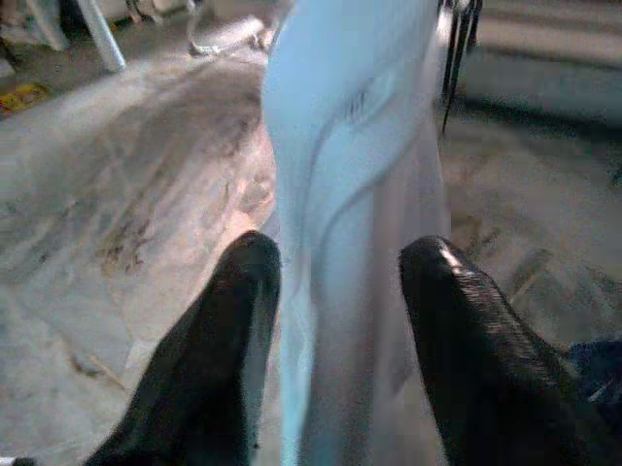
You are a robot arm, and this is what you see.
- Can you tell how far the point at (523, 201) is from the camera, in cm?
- roughly 94.3 cm
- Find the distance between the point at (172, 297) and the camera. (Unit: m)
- roughly 0.850 m
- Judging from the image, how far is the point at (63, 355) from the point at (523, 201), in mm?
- roughly 1079 mm
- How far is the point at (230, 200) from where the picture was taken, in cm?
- roughly 102.6 cm
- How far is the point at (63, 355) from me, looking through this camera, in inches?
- roughly 30.9 in
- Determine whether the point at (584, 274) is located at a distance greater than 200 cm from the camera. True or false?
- false
